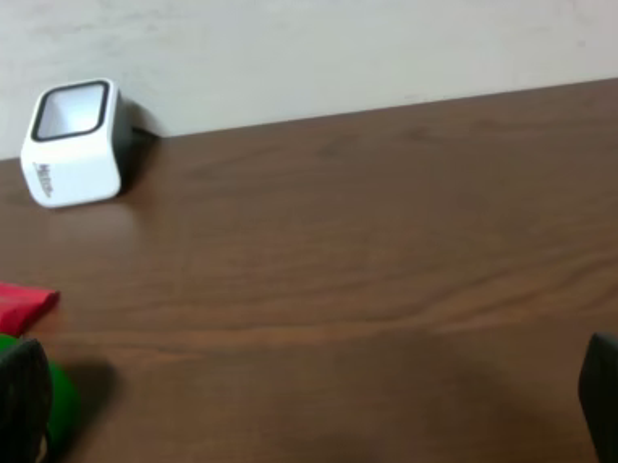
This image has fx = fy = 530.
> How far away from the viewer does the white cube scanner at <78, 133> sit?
49.3 centimetres
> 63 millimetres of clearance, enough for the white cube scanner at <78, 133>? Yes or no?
No
